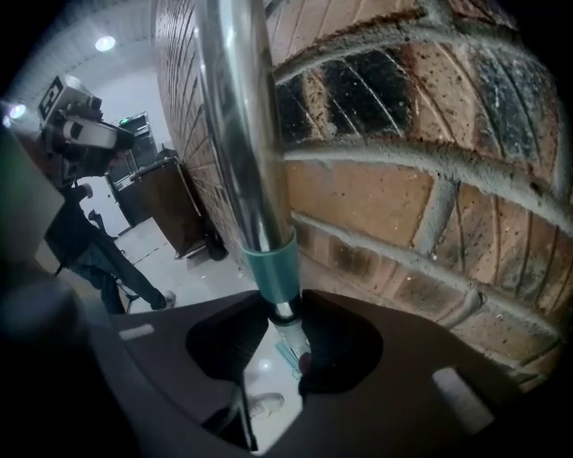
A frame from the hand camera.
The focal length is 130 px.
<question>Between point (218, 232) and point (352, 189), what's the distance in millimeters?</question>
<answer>1389 millimeters</answer>
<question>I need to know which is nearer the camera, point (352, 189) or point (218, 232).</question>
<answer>Point (352, 189)</answer>
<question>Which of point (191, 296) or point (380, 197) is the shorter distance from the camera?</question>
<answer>Point (380, 197)</answer>
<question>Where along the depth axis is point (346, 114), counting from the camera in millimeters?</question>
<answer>58 millimeters</answer>
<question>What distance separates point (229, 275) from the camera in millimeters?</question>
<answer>1204 millimeters</answer>
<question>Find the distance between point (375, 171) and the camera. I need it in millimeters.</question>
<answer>64 millimeters</answer>
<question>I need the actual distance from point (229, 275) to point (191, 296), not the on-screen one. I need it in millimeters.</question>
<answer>490 millimeters</answer>
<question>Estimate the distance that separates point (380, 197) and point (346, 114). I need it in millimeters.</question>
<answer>51 millimeters</answer>
